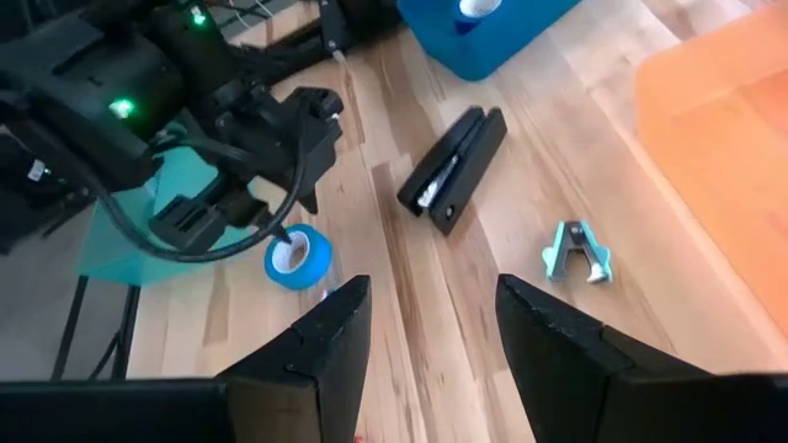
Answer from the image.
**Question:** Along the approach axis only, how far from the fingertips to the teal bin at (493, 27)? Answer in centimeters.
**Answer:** Something like 32.4 centimeters.

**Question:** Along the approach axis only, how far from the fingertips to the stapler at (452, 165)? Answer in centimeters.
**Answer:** Something like 25.8 centimeters.

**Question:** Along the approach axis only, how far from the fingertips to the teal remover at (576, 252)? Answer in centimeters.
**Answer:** Something like 17.6 centimeters.

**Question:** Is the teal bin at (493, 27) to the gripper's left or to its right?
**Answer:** Easy: right.

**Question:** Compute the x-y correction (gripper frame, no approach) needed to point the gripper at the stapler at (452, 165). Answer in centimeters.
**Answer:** The alignment correction needed for the stapler at (452, 165) in the gripper's own frame is 3.5 centimeters right and 2.3 centimeters down.

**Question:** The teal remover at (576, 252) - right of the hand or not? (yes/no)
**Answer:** yes

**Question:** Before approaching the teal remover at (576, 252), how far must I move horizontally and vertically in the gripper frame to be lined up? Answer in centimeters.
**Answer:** The gripper should go 12.1 centimeters right and 7.1 centimeters down.

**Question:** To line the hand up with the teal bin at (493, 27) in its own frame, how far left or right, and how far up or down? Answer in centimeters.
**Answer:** The sideways and vertical offset from the gripper's axis to the teal bin at (493, 27) is 7.6 centimeters right and 9.6 centimeters up.

